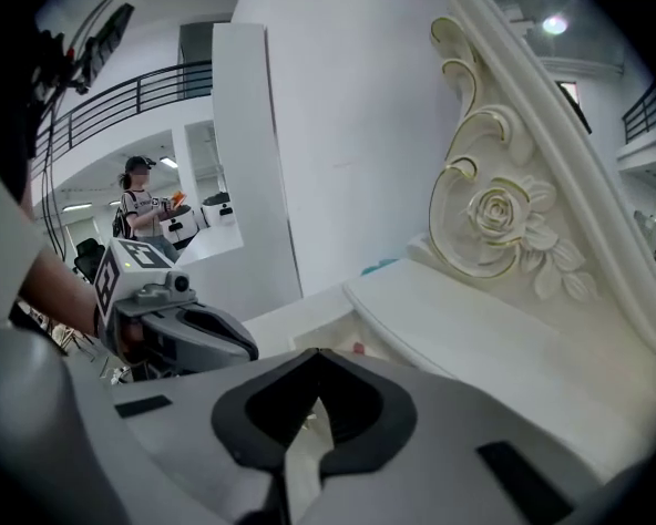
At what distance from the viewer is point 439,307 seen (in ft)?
0.518

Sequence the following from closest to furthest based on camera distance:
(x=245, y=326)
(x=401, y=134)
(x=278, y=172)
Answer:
(x=401, y=134), (x=245, y=326), (x=278, y=172)

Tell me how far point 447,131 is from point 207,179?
11.184ft

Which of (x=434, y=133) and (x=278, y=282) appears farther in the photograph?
(x=278, y=282)

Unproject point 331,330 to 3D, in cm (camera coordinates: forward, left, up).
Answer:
(19.8, -0.5, -8.4)

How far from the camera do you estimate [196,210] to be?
77.98 inches

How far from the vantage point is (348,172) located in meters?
0.359

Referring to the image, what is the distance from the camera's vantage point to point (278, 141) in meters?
0.642

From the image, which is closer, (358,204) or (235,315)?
(358,204)

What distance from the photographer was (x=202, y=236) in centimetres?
109.0

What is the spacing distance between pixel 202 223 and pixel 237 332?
8.086 ft

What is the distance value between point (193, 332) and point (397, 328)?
174 mm

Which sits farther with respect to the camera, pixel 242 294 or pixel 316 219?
pixel 242 294

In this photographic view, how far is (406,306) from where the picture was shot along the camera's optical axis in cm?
16.6

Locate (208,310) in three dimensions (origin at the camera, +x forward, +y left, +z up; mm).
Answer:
(156, 130, -53)

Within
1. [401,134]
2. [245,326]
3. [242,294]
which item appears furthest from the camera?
[242,294]

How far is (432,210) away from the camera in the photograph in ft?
0.620

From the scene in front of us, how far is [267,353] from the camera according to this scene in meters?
0.226

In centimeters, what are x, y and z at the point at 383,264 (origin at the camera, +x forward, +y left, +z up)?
(31.0, -10.6, -0.3)

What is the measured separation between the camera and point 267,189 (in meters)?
0.714

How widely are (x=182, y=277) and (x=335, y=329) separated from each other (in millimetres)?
190

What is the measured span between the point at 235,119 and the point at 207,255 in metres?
0.629

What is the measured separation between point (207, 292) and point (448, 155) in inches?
38.48
